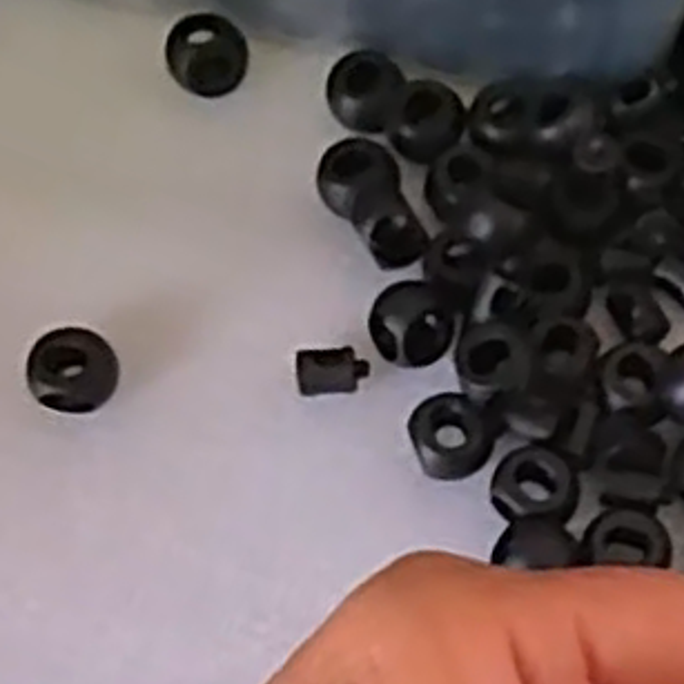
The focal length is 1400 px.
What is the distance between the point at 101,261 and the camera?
0.359 meters

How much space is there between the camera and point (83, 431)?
0.335m

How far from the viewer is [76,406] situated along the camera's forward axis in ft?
1.093

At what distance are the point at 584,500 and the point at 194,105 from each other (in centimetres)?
14.6

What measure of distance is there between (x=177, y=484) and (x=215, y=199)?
0.075 meters

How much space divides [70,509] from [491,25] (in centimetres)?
14.8

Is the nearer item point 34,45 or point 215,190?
point 215,190

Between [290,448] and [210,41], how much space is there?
11.1 centimetres

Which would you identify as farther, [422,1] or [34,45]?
[34,45]

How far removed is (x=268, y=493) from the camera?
32.0 centimetres

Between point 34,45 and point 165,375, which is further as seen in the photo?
point 34,45

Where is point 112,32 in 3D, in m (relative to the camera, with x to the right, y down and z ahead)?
(-0.059, -0.080, 0.393)

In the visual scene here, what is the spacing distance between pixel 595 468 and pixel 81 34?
0.615ft

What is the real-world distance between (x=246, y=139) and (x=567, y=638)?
0.705ft

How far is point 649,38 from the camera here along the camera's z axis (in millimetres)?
330

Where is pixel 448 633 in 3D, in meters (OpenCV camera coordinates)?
(0.013, 0.036, 0.172)

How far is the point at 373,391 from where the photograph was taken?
12.79 inches

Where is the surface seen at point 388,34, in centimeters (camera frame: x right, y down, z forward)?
(1.2, -7.6, 36.1)

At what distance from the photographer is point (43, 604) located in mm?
319

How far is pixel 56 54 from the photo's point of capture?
0.393 m

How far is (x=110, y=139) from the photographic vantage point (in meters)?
0.374
